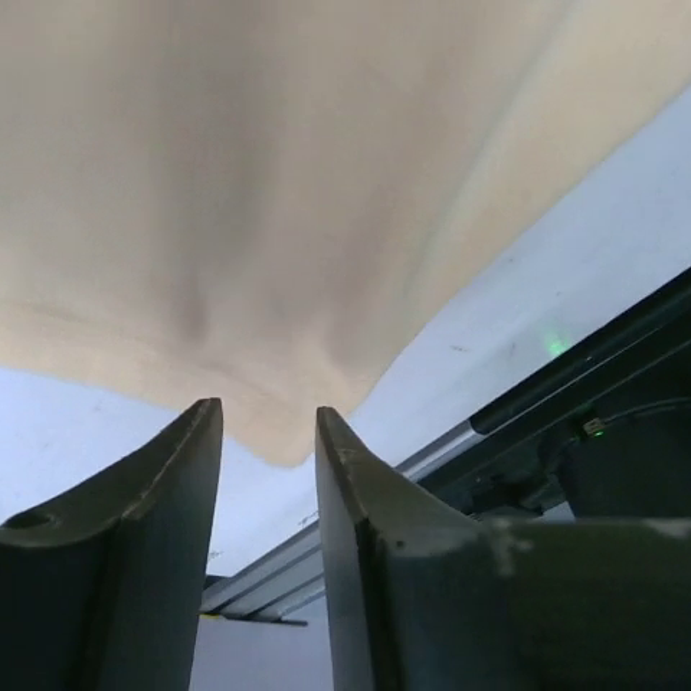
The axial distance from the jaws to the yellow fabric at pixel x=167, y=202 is 1.2 inches.
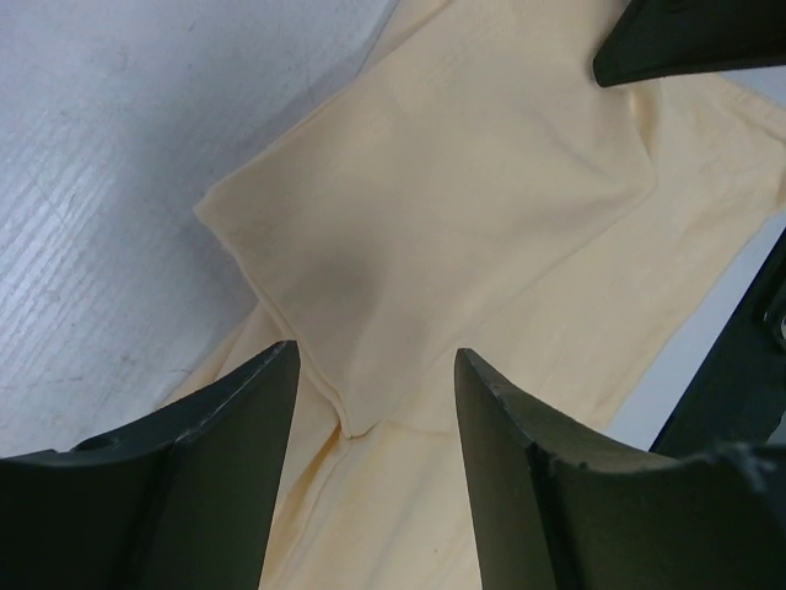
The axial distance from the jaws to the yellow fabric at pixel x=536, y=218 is 3.3 inches.
